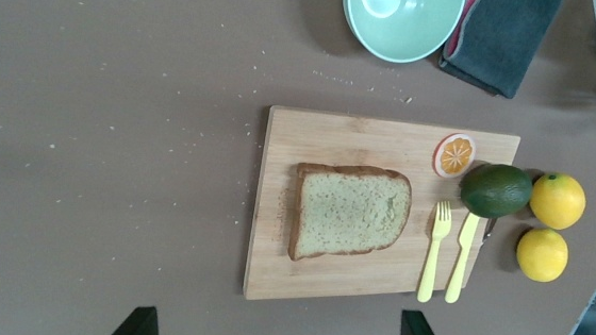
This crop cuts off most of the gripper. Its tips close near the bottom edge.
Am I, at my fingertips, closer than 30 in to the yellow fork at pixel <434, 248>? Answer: Yes.
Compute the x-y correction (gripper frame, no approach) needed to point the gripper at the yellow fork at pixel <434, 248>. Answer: Right 7.1 in and down 3.5 in.
